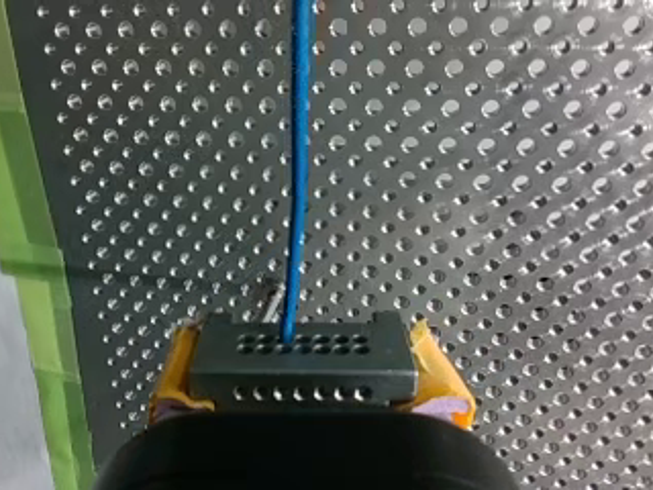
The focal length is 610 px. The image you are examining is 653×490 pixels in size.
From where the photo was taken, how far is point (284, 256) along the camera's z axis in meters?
0.386

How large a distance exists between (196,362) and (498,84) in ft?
0.852

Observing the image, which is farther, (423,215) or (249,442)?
(423,215)

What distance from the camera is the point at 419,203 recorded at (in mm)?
355

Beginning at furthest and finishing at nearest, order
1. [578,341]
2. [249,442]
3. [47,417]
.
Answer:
[47,417], [578,341], [249,442]

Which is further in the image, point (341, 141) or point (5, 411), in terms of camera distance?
point (5, 411)

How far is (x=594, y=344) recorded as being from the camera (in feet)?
1.226

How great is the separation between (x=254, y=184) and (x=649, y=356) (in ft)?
0.832

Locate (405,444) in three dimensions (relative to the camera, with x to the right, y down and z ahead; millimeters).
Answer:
(10, 25, 78)

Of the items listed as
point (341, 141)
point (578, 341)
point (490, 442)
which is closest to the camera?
point (341, 141)

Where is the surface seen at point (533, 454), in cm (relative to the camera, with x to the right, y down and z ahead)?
(13.9, 14.1, 42.0)

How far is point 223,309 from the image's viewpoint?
1.347 feet

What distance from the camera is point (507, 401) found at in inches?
15.83

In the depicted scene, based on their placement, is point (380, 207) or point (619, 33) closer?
point (619, 33)

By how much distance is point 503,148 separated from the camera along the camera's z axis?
335mm

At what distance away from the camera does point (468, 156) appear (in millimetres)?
340

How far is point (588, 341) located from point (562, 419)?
0.061 meters

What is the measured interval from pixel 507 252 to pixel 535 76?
0.098 meters

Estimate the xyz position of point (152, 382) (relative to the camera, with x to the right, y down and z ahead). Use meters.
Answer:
(-0.130, 0.103, 0.449)

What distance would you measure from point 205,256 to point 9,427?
264 millimetres

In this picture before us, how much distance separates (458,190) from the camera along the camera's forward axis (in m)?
0.348

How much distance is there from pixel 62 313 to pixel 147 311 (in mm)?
69

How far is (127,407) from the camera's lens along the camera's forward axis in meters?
0.465
